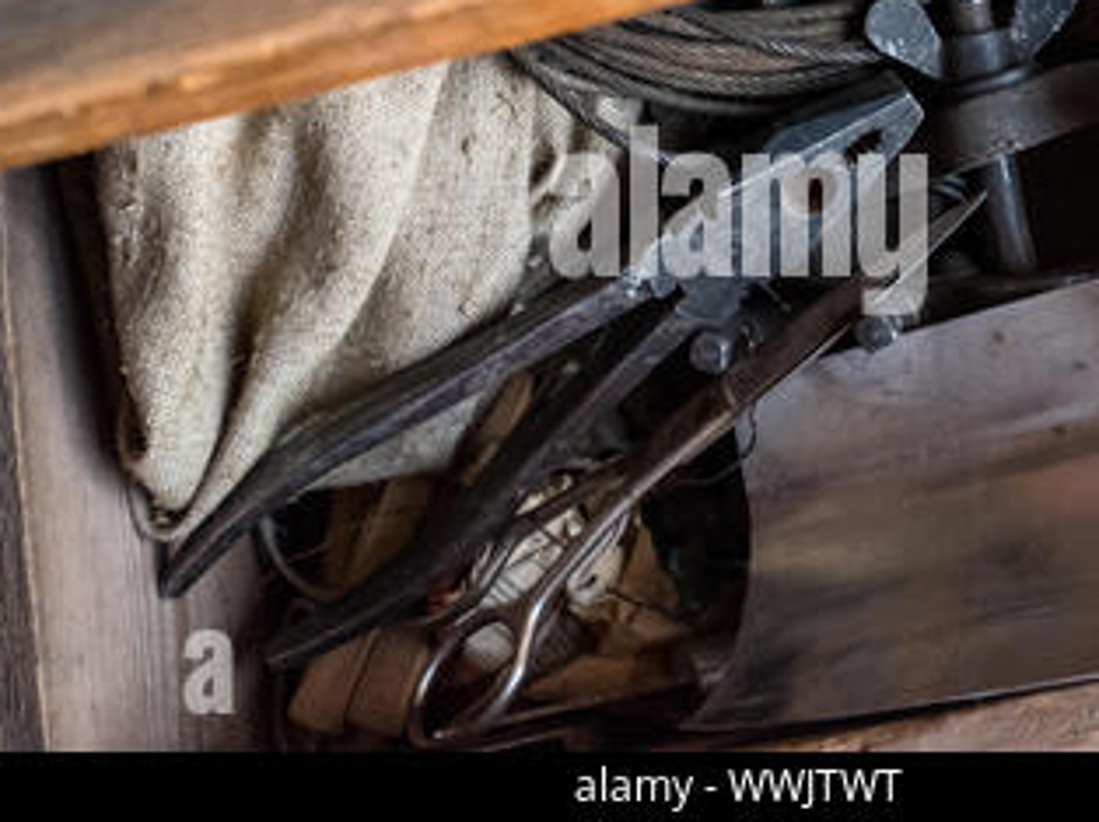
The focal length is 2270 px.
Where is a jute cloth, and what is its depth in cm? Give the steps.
Pixel: (323, 260)
Opposite edges: (127, 393), (624, 106)
Size in the image = √((624 − 127)² + (393 − 106)²) = 574 px
Real size ≈ 12.6 cm
Distance = focal length × real size / size in the image = 2270 × 12.6 / 574 = 49.8 cm
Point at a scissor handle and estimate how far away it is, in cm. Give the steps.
Pixel: (512, 617)
Opposite edges: (421, 746), (610, 470)
Size in the image = √((610 − 421)² + (746 − 470)²) = 335 px
Real size ≈ 7.6 cm
Distance = focal length × real size / size in the image = 2270 × 7.6 / 335 = 51.5 cm
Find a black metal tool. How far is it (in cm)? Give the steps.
Pixel: (568, 323)
Opposite edges: (162, 575), (918, 113)
Size in the image = √((918 − 162)² + (575 − 113)²) = 886 px
Real size ≈ 19.3 cm
Distance = focal length × real size / size in the image = 2270 × 19.3 / 886 = 49.4 cm
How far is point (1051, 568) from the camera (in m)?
0.495
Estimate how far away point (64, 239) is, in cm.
49.9
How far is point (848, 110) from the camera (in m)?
0.488
